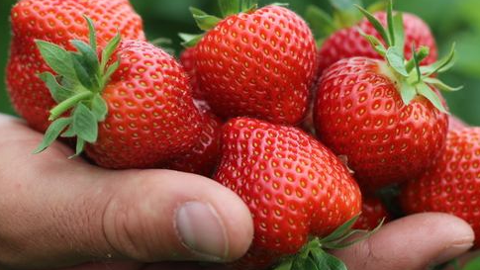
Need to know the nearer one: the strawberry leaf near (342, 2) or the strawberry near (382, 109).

the strawberry

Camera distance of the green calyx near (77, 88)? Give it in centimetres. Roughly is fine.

Estimated at 23 cm.

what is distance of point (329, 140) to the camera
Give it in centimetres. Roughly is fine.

It's about 25 cm away.

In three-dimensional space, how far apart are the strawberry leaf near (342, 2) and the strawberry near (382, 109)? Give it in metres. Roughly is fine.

roughly 0.06 m

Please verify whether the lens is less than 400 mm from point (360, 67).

Yes.

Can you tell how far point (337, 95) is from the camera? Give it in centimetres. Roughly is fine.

Estimated at 25 cm.

